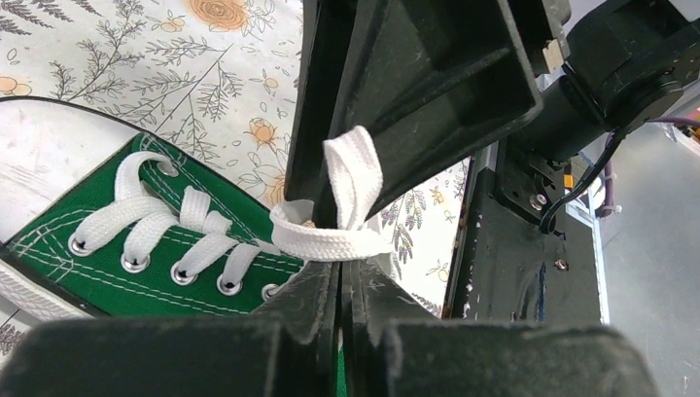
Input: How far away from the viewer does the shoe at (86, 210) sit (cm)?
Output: 15 centimeters, roughly.
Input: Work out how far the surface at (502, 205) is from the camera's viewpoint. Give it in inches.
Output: The surface at (502, 205) sits about 13 inches away.
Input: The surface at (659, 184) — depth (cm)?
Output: 50 centimeters or so.
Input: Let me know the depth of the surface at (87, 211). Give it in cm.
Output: I'd estimate 15 centimeters.
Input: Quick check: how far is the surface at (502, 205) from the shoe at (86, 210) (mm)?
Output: Around 287 millimeters, point to point.
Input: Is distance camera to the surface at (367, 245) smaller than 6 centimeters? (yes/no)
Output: no
